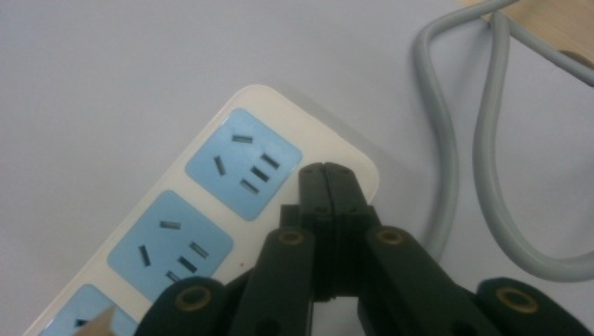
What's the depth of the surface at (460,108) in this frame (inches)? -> About 6.3 in
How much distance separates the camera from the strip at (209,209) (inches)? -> About 4.4 in
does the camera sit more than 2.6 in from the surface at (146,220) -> Yes
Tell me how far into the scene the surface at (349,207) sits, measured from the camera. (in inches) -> About 3.2 in
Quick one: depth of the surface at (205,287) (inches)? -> About 2.4 in
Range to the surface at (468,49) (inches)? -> About 6.6 in
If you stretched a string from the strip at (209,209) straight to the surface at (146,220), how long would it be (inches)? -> About 0.9 in
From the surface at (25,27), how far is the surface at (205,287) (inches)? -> About 7.1 in
